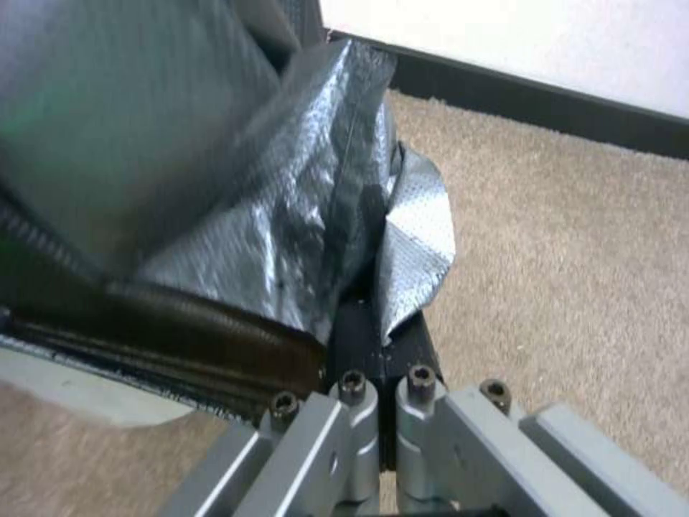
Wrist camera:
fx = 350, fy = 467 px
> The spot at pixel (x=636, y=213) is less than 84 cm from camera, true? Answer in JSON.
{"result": true}
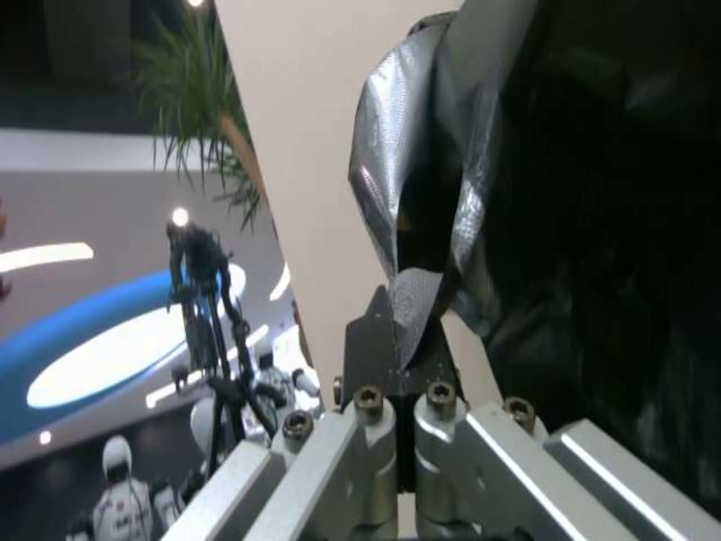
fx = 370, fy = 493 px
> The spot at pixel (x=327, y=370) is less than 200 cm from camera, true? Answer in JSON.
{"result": true}
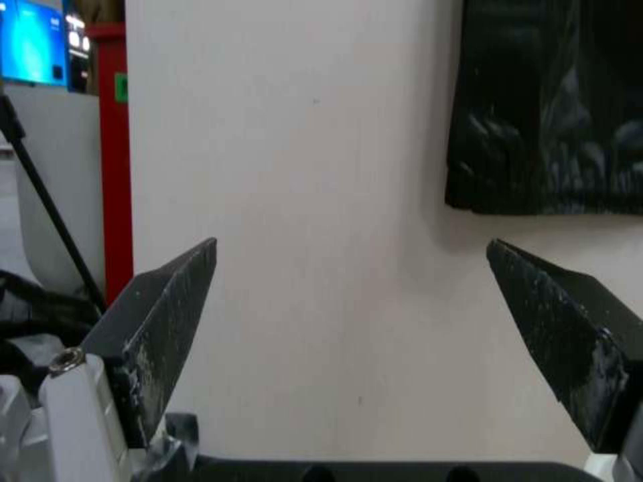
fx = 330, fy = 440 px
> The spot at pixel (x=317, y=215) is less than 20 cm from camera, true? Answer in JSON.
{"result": false}
